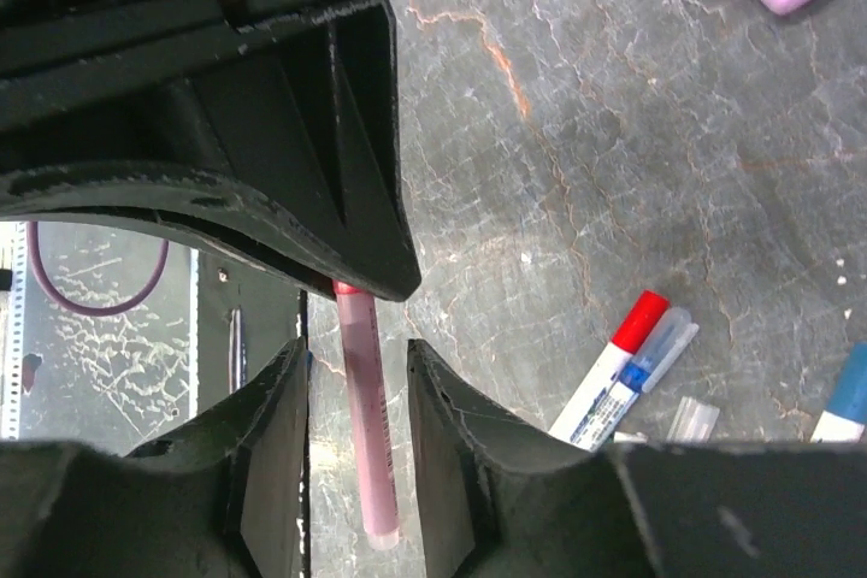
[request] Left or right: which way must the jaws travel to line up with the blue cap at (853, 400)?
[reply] Right, I think.
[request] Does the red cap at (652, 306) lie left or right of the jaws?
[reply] It's right for the red cap at (652, 306).
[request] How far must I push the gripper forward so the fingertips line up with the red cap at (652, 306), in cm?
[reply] Approximately 6.6 centimeters.
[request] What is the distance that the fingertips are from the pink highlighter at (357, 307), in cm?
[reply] 1.2 centimeters, roughly.
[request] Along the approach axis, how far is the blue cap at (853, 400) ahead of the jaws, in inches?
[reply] About 0.5 inches, forward only.
